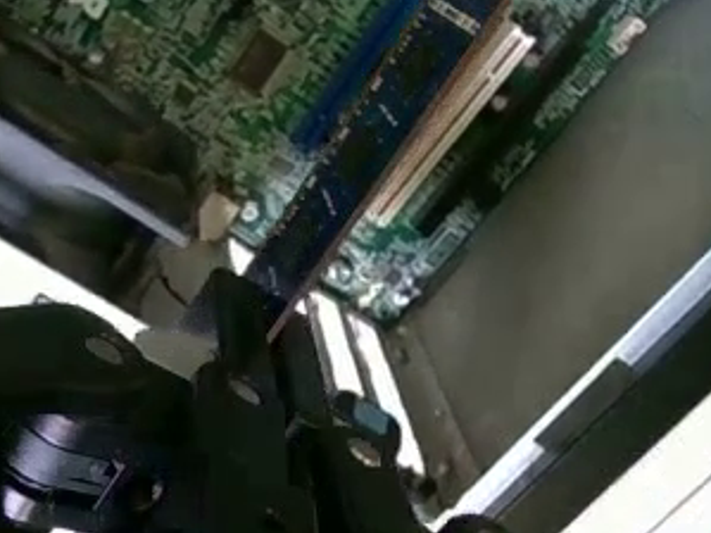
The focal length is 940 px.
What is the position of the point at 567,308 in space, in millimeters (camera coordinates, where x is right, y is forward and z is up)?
(69, 325, -15)

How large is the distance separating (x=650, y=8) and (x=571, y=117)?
0.149ft

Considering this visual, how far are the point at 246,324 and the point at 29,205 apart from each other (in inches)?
3.99

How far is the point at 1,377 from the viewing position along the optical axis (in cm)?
9.5

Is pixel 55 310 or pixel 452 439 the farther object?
pixel 452 439

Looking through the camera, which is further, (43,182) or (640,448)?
(640,448)

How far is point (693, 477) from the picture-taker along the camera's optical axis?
48.5 centimetres

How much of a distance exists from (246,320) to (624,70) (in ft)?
0.89

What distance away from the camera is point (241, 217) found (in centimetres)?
38.0

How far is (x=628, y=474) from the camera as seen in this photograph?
262mm

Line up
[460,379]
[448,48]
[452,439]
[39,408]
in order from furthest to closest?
[460,379] > [452,439] > [448,48] > [39,408]

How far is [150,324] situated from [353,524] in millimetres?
136

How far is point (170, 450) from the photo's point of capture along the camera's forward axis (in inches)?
4.27

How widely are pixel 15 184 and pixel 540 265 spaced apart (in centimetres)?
19.8

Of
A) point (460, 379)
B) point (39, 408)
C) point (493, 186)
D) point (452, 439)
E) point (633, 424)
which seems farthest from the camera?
point (493, 186)

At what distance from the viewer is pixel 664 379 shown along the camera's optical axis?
25.3cm

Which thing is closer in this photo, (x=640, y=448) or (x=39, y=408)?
(x=39, y=408)

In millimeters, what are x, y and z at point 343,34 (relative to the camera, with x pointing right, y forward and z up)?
(-6, 359, 84)

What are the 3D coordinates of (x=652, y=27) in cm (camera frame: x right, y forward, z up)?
(10.7, 37.6, 8.6)

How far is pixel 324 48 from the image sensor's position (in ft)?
1.18

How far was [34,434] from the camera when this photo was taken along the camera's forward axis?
0.322ft

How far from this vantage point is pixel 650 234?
31.3 cm

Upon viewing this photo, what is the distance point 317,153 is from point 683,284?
0.17m
